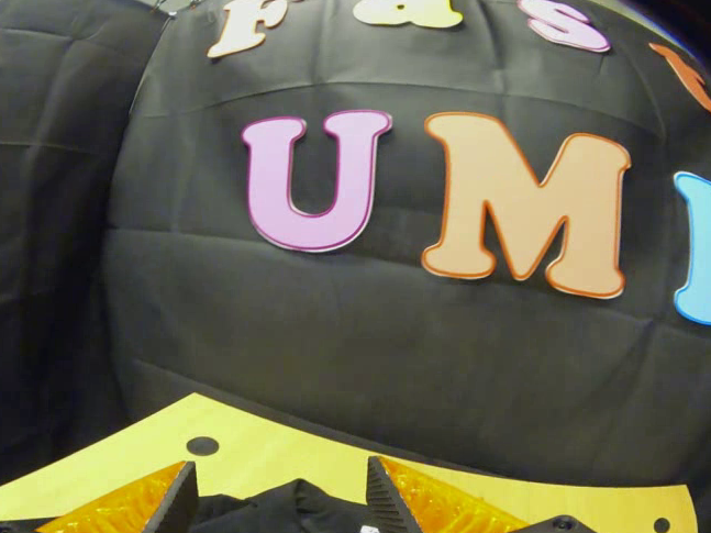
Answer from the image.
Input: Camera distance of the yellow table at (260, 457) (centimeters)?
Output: The yellow table at (260, 457) sits about 46.5 centimeters away.
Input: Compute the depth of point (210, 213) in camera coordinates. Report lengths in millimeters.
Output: Roughly 734 millimeters from the viewpoint.
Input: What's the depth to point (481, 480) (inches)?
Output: 19.0 inches, roughly.
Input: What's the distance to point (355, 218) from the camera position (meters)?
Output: Close to 0.623 meters.
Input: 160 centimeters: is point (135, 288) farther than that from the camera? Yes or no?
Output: No.
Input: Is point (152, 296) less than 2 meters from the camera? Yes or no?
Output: Yes.
